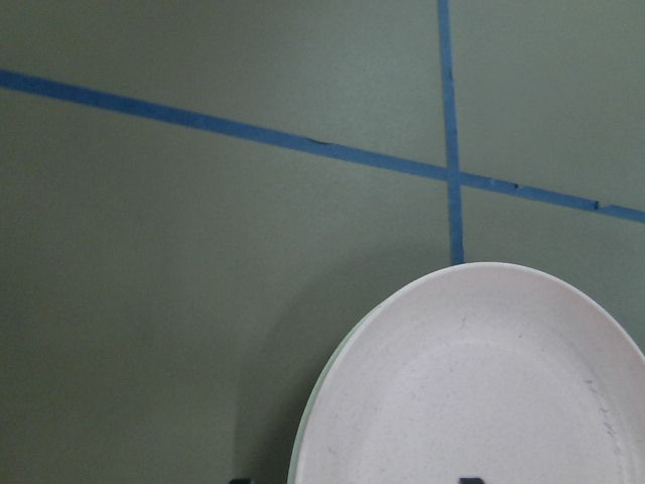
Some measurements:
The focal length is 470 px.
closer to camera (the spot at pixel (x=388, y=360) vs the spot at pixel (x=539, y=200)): The spot at pixel (x=388, y=360).
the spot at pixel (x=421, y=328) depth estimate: 24.4 cm.
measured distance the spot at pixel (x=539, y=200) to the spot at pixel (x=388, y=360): 17.9 cm.
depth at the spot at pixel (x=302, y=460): 19.6 cm.
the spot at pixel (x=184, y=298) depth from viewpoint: 23.7 cm.
